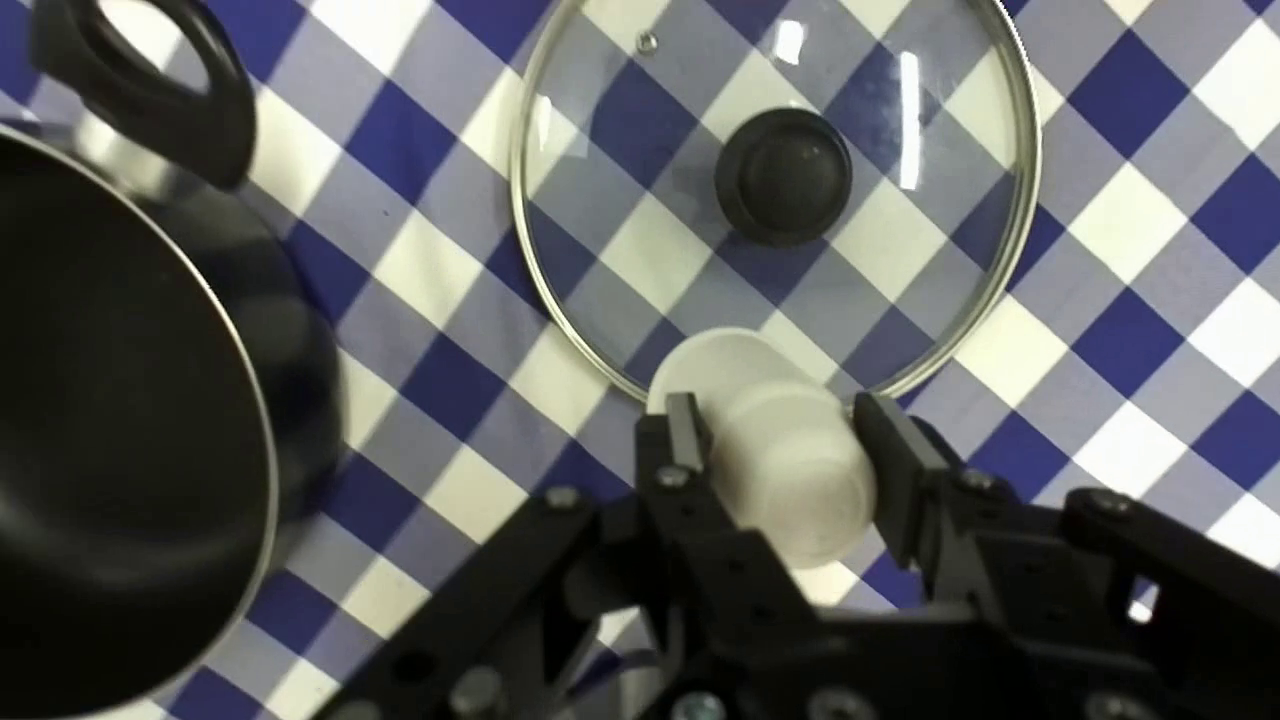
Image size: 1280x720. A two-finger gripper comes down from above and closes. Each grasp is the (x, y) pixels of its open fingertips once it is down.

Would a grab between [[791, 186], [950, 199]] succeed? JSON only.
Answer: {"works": false, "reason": "finger_hits_object"}

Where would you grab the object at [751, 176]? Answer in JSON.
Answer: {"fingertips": [[772, 86], [778, 267]]}

